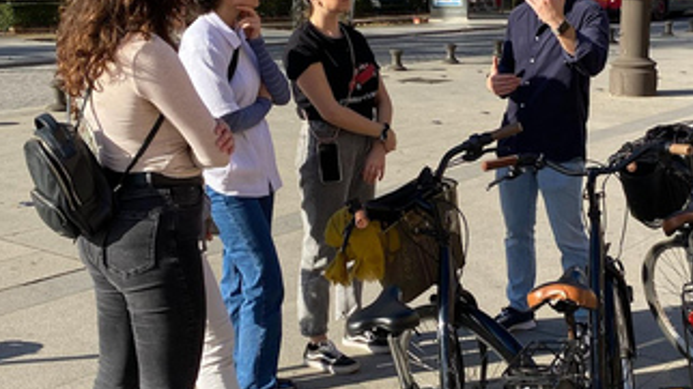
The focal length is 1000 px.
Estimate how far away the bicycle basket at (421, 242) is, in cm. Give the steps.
Endpoints: (452, 180), (405, 302)
Actual size ~ 41.3 cm
Apparent size = sqrt((452 - 405)**2 + (302 - 180)**2) = 131 px
Distance from the camera = focal length * actual size / apparent size = 1000 * 41.3 / 131 = 315.3 cm
